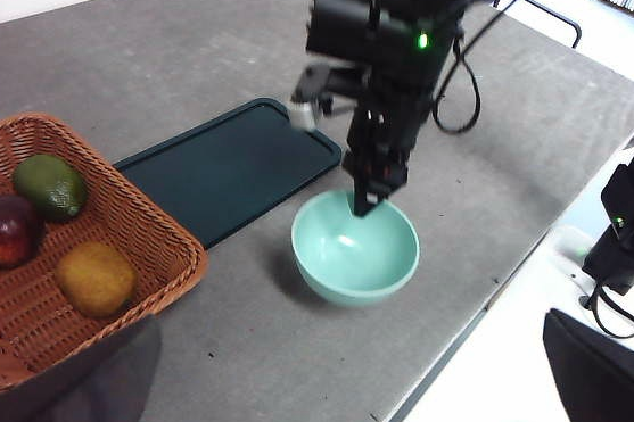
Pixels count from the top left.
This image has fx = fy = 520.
- the wicker basket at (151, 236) distance from fingertips (centimetres): 42.5
- the orange fruit distance from fingertips (centimetres): 39.8
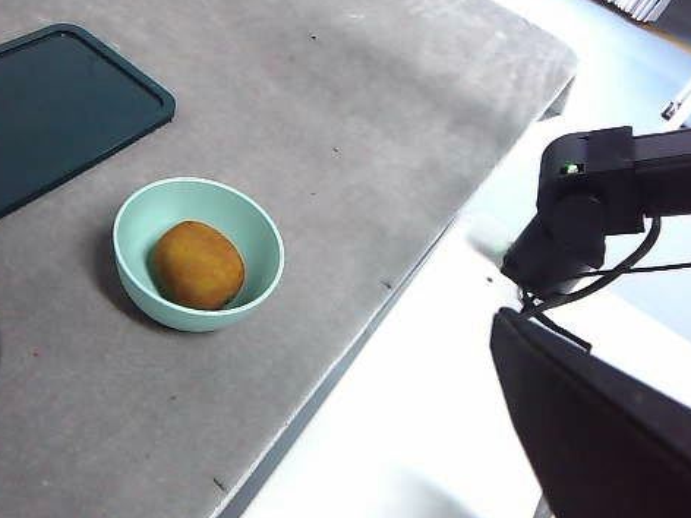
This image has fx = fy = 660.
- the golden fruit distance from fingertips (centimetres): 34.0
- the teal bowl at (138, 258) distance from fingertips (centimetres): 37.4
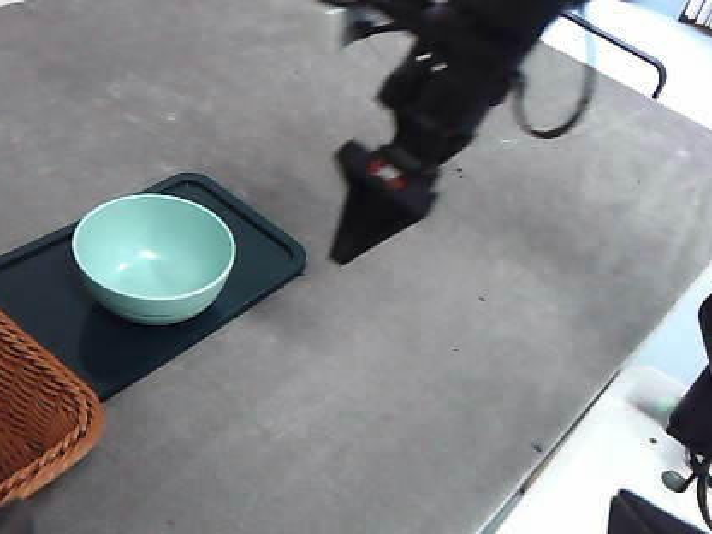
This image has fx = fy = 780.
- the wicker basket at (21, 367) distance from fingertips (centimetres): 42.1
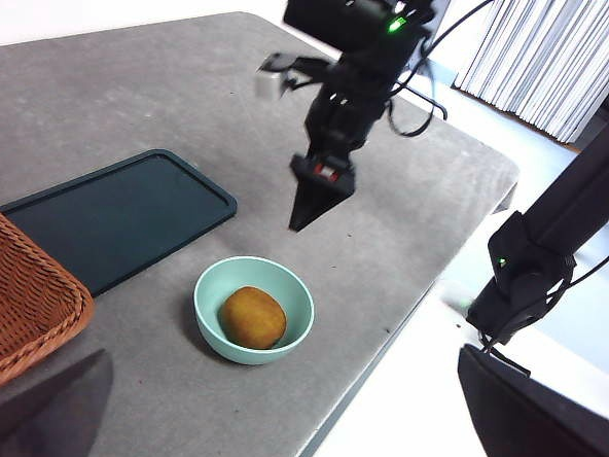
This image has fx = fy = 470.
- the teal bowl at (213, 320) distance from fingertips (centimetres): 37.4
